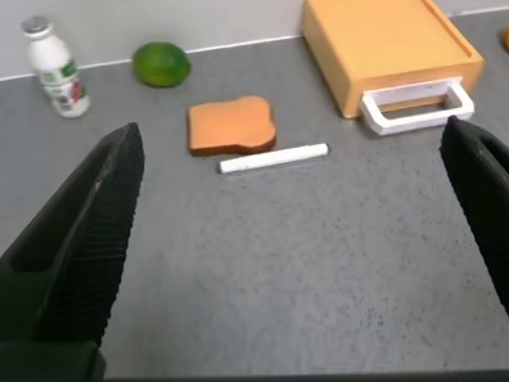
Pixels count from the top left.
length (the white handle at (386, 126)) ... 14.9 centimeters
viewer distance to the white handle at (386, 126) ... 53.4 centimeters
